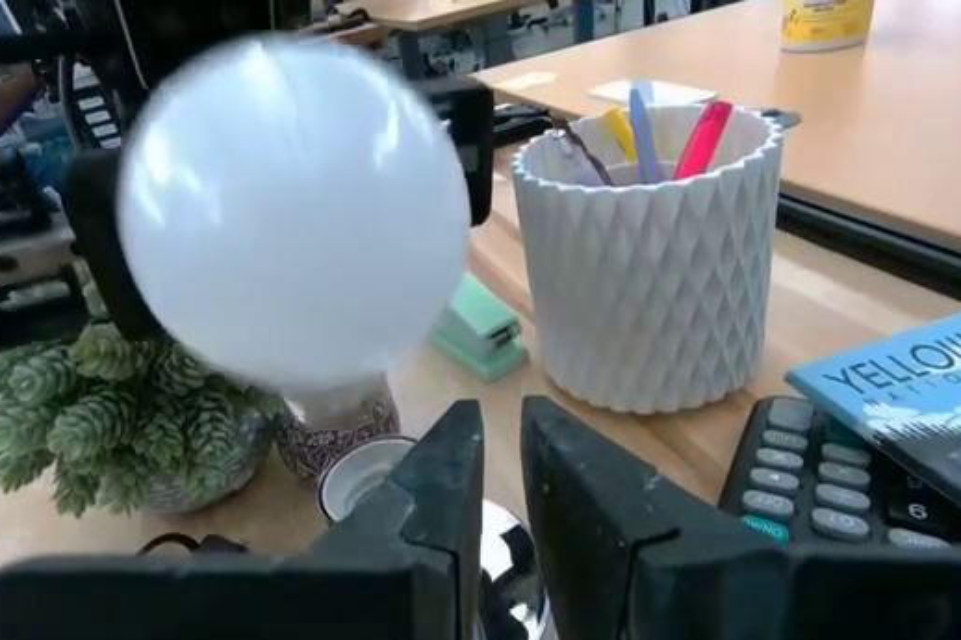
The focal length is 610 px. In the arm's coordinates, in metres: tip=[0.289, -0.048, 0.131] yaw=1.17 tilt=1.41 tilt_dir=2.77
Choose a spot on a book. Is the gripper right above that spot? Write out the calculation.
Book: pixel (932, 390)
Spot straight below the gripper: below the image
Error right in the image ≈ 0.163 m
Error up in the image ≈ 0.108 m
Image right, in the arm's axes = (cos(yaw), sin(yaw)) = (cos(1.17), sin(1.17)) = (0.390, 0.921)
Image up, in the arm's axes = (-sin(yaw), cos(yaw)) = (-0.921, 0.390)
Move = error right * image right + error up * image up = 0.163 * (0.390, 0.921) + 0.108 * (-0.921, 0.390) = (-0.036, 0.192) m
Goal = tip + move = (0.289, -0.048) + (-0.036, 0.192) = (0.253, 0.144) m
Distance to move = sqrt((-0.036)^2 + 0.192^2) = 0.195 m
Lined up (within 0.02 m)? 0.195 >= 0.02, so no
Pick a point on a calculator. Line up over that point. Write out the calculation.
Calculator: pixel (815, 488)
Spot straight below the gripper: below the image
Error right in the image ≈ 0.102 m
Error up in the image ≈ 0.075 m
Image right, in the arm's axes = (cos(yaw), sin(yaw)) = (cos(1.17), sin(1.17)) = (0.390, 0.921)
Image up, in the arm's axes = (-sin(yaw), cos(yaw)) = (-0.921, 0.390)
Move = error right * image right + error up * image up = 0.102 * (0.390, 0.921) + 0.075 * (-0.921, 0.390) = (-0.029, 0.123) m
Goal = tip + move = (0.289, -0.048) + (-0.029, 0.123) = (0.260, 0.075) m
Distance to move = sqrt((-0.029)^2 + 0.123^2) = 0.126 m
Lined up already (within 0.02 m)? 0.126 >= 0.02, so no
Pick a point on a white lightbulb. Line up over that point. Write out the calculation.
White lightbulb: pixel (295, 214)
Spot straight below the gripper: below the image
Error right in the image ≈ -0.025 m
Error up in the image ≈ 0.006 m
Image right, in the arm's axes = (cos(yaw), sin(yaw)) = (cos(1.17), sin(1.17)) = (0.390, 0.921)
Image up, in the arm's axes = (-sin(yaw), cos(yaw)) = (-0.921, 0.390)
Move = error right * image right + error up * image up = -0.025 * (0.390, 0.921) + 0.006 * (-0.921, 0.390) = (-0.015, -0.021) m
Goal = tip + move = (0.289, -0.048) + (-0.015, -0.021) = (0.274, -0.069) m
Distance to move = sqrt((-0.015)^2 + (-0.021)^2) = 0.026 m
Lined up already (within 0.02 m)? 0.026 >= 0.02, so no
